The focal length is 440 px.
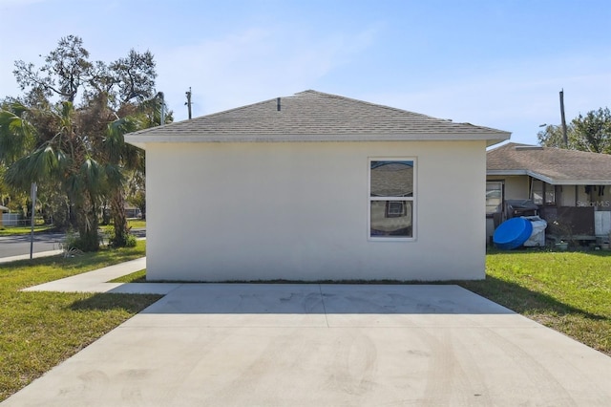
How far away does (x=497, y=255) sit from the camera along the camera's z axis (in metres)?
13.1

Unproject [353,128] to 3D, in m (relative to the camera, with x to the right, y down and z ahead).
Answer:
(0.95, -1.48, 8.61)

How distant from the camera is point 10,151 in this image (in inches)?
500

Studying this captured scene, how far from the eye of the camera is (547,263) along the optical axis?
36.8 feet

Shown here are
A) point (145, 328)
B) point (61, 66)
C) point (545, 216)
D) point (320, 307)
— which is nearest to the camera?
point (145, 328)

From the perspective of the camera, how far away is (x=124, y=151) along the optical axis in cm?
1423

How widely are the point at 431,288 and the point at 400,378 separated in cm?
429

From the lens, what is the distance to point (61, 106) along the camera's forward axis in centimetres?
1558

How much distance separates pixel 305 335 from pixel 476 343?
197 centimetres

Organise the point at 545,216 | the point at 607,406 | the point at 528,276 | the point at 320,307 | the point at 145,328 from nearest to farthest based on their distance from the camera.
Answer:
the point at 607,406
the point at 145,328
the point at 320,307
the point at 528,276
the point at 545,216

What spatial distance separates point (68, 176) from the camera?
530 inches

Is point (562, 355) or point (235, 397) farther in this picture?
point (562, 355)

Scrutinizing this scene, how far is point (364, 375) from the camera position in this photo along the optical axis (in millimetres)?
4047

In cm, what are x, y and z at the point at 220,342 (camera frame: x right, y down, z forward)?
(-97, 158, 497)

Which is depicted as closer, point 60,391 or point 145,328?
point 60,391

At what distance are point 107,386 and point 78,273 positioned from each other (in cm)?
684

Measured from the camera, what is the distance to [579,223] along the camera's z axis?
15445mm

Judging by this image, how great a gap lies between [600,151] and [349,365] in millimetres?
32394

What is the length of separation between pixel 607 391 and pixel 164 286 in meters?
6.86

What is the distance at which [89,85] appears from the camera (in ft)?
107

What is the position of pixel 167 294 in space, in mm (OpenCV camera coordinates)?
(-2333, 1542, 7398)

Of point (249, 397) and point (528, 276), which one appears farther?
point (528, 276)

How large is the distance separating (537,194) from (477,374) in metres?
14.6
